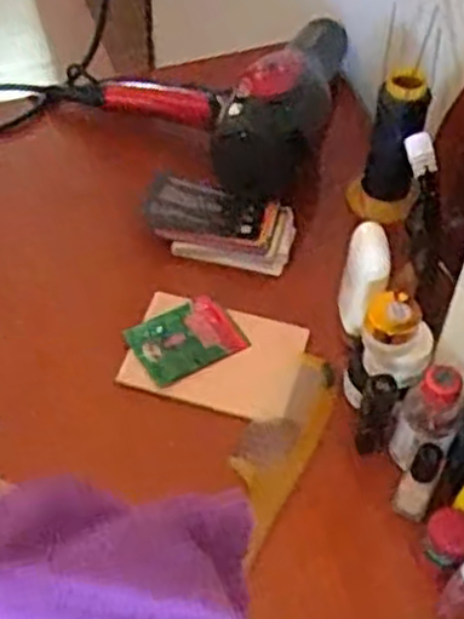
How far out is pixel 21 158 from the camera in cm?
82.0

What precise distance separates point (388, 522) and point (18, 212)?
47.1cm

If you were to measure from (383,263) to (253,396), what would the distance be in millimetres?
129

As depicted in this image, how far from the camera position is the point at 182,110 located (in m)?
0.773

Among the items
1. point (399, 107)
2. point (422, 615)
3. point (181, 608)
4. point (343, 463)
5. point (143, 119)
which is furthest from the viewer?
point (143, 119)

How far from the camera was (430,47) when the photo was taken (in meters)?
0.642

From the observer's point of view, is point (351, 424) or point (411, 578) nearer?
point (411, 578)

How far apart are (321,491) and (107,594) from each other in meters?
0.359

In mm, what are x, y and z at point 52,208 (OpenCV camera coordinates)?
(-171, -96, 835)

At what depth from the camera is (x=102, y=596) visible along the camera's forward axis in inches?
9.94

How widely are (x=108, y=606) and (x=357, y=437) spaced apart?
0.376m

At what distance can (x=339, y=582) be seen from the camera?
21.42 inches

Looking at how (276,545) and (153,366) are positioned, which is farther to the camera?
(153,366)

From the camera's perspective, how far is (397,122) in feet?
2.273

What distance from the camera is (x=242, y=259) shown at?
692mm

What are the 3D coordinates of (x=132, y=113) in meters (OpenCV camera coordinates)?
(-0.089, -0.175, 0.789)

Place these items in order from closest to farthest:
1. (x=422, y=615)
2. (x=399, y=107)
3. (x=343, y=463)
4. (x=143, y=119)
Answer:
(x=422, y=615)
(x=343, y=463)
(x=399, y=107)
(x=143, y=119)

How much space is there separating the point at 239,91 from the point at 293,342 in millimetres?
211

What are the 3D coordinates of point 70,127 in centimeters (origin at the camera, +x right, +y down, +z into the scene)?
(-14.7, -16.6, 80.4)

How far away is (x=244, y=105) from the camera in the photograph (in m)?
0.722

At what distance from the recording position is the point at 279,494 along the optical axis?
0.600 metres

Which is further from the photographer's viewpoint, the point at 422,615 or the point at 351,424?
the point at 351,424

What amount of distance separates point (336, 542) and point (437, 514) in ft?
0.223
